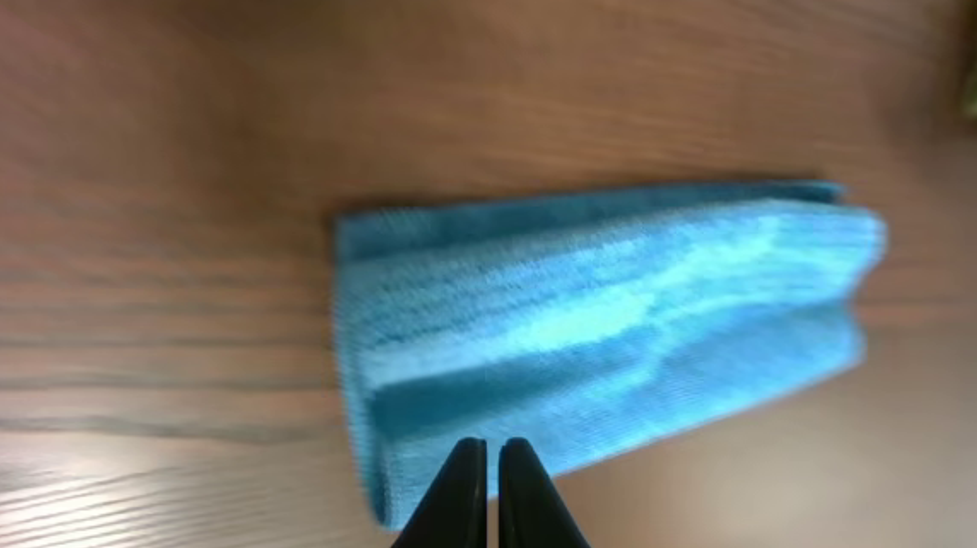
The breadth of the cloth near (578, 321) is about 4.7 in.
